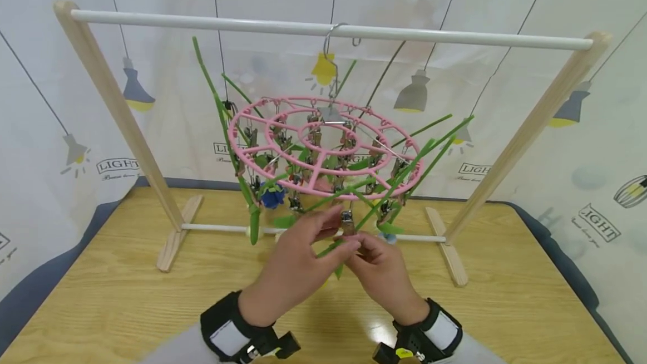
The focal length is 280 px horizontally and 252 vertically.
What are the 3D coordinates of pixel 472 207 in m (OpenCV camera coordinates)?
(0.280, 0.054, 0.534)

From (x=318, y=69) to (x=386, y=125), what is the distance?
7.02 inches

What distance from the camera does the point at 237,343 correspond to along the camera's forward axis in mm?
285

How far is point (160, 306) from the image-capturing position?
47.4cm

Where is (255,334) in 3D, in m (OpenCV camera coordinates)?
(-0.074, 0.182, 0.294)

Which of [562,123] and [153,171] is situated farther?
[562,123]

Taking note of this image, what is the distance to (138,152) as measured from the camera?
439 mm

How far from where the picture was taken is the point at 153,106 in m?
0.53

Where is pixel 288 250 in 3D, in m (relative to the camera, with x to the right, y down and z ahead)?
(-0.039, 0.084, 0.305)

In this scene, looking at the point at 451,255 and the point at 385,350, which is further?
the point at 451,255

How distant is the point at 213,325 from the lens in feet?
0.97

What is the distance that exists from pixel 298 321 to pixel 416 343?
206 mm

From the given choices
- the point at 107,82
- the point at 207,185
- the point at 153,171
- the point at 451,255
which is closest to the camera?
the point at 107,82

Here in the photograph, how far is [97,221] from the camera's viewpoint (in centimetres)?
59.1

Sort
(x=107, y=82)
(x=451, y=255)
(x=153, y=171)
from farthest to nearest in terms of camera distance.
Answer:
(x=451, y=255) > (x=153, y=171) > (x=107, y=82)

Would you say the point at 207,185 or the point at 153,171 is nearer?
the point at 153,171

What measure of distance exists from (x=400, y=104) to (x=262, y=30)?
14.20 inches

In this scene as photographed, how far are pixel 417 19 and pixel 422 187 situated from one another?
1.357ft

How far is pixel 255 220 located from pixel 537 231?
0.67m

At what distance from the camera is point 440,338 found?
34.2 centimetres

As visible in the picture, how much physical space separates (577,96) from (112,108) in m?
0.79

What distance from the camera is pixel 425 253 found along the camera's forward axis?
24.14 inches

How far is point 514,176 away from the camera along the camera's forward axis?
720 mm
